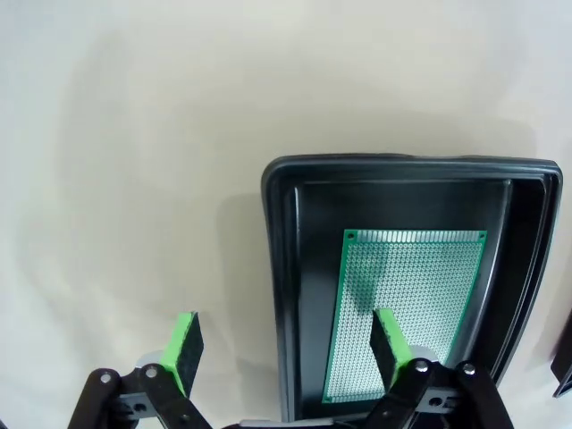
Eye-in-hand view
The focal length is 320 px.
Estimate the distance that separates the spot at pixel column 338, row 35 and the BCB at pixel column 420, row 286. 0.129 m
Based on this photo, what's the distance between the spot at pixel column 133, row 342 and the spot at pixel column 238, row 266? 0.085 m
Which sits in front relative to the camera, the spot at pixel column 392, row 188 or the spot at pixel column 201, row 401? the spot at pixel column 392, row 188
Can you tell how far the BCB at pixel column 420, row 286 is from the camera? 0.159 m
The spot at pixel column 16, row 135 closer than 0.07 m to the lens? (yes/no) no
